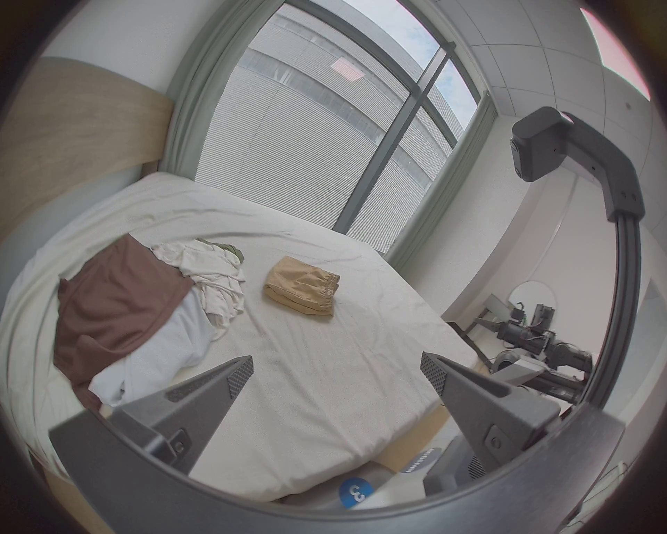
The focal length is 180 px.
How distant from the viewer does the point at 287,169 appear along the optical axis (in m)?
1.30

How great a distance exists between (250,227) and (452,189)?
2.20 meters

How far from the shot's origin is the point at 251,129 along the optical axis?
1022 mm

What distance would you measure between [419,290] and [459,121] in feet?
7.00

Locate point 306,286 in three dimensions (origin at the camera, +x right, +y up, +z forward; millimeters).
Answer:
(-88, -63, 600)

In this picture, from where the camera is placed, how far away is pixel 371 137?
1402 mm

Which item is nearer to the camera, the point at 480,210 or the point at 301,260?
the point at 301,260

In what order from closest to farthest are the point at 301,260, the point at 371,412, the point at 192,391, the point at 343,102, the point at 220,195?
the point at 192,391, the point at 371,412, the point at 301,260, the point at 220,195, the point at 343,102

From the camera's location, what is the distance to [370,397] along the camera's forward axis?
1.270ft

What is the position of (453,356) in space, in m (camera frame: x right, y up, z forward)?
(0.611, -0.452, 0.745)

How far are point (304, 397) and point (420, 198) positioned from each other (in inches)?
84.11

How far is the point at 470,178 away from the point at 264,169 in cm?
229.7

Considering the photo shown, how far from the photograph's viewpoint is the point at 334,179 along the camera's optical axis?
4.989 ft

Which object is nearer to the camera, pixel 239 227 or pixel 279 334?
pixel 279 334

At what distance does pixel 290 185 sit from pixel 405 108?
1.31 meters

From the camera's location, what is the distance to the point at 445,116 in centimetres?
137.9

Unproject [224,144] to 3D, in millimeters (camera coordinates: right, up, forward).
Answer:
(-762, 872, 1000)

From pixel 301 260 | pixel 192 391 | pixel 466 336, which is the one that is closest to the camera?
pixel 192 391

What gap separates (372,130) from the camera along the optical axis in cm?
135.7

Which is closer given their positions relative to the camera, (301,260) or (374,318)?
(374,318)

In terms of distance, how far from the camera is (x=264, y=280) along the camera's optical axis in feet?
1.88

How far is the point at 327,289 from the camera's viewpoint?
2.000ft

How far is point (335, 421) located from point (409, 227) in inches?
77.93
